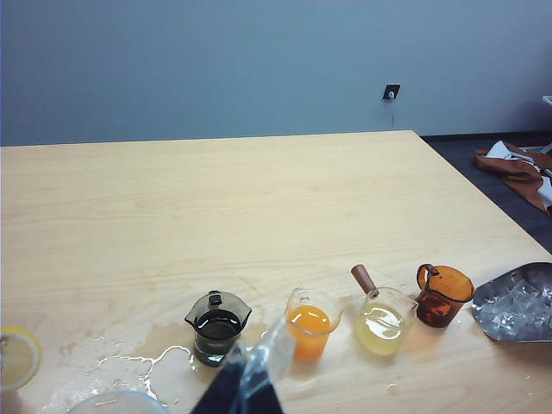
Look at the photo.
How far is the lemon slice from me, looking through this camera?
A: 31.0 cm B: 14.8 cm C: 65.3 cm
A: 31.0 cm
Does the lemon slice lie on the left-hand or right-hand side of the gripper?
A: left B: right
A: left
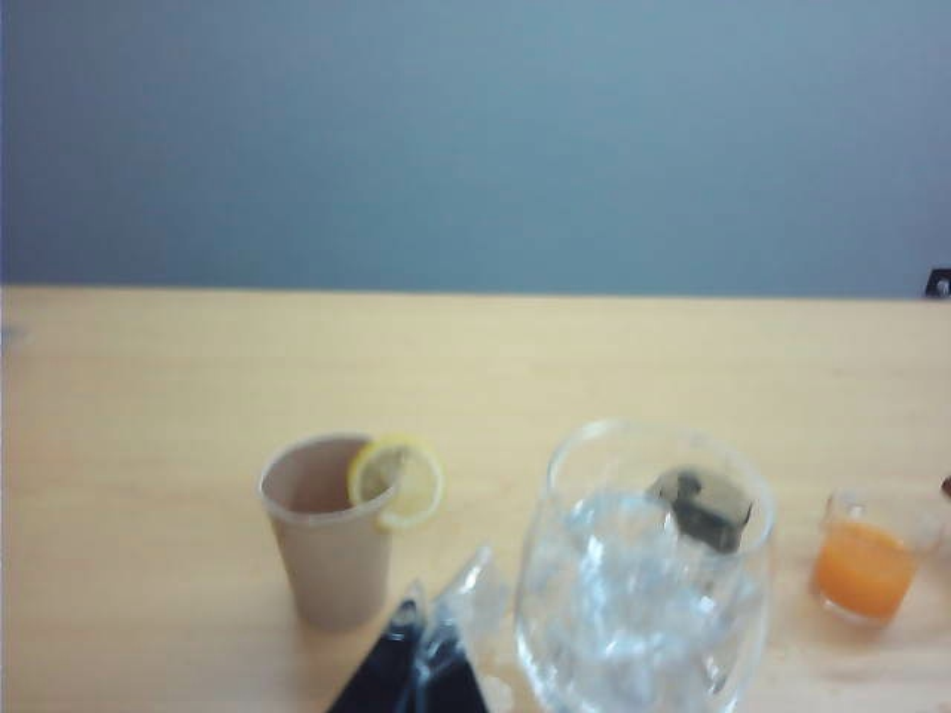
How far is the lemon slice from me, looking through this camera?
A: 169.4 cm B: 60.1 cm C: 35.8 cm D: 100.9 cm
C: 35.8 cm
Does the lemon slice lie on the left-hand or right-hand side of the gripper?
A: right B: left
B: left
